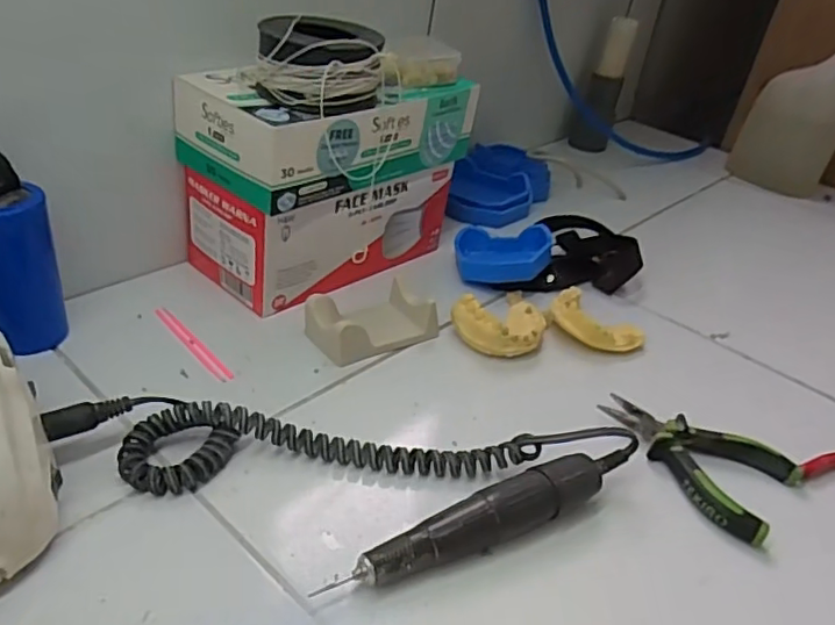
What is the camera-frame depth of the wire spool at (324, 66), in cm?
45.2
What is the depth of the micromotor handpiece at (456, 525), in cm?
34.6
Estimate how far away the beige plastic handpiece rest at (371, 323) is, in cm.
49.0
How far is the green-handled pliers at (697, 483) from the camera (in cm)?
42.0
